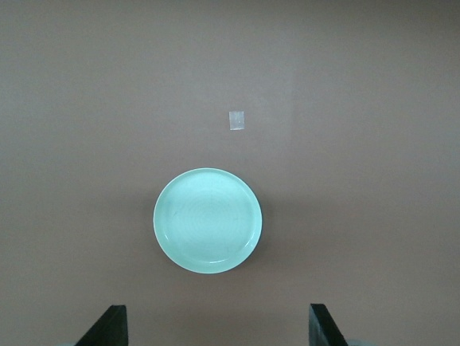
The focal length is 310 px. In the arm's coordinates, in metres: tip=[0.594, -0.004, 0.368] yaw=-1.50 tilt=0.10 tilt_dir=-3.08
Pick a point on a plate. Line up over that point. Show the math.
Plate: pixel (208, 214)
Spot straight below the gripper: (232, 191)
Offset right in the image ≈ -0.042 m
Offset up in the image ≈ -0.040 m
Image right, in the arm's axes = (cos(yaw), sin(yaw)) = (cos(-1.50), sin(-1.50)) = (0.071, -0.997)
Image up, in the arm's axes = (-sin(yaw), cos(yaw)) = (0.997, 0.071)
Move = offset right × image right + offset up × image up = -0.042 × (0.071, -0.997) + (-0.040) × (0.997, 0.071) = (-0.043, 0.039) m
Goal = tip + move = (0.594, -0.004) + (-0.043, 0.039) = (0.551, 0.035) m
Distance to move = √((-0.043)² + 0.039²) = 0.058 m
Already lined up (within 0.02 m)? 0.058 ≥ 0.02, so no
